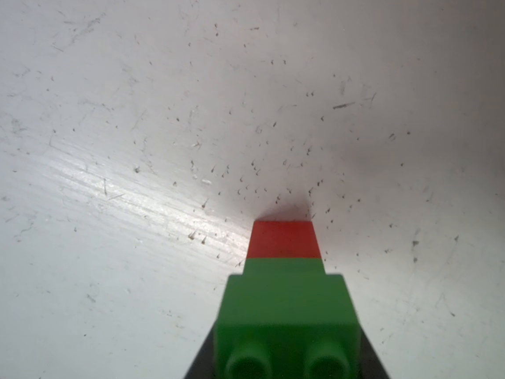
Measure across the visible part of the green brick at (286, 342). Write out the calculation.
Actual size ≈ 3.1 cm
Edges: (215, 342), (359, 342)
Size in pixels = 359 - 215 = 144 px
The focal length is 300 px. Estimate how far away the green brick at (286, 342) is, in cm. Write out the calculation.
Depth = focal length * actual size / size in pixels = 300 * 3.1 / 144 = 6.5 cm
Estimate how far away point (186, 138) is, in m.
0.150
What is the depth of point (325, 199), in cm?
16.3
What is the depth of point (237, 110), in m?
0.151
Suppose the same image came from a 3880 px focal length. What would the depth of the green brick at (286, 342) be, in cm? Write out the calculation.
Depth = focal length * actual size / size in pixels = 3880 * 3.1 / 144 = 83.5 cm
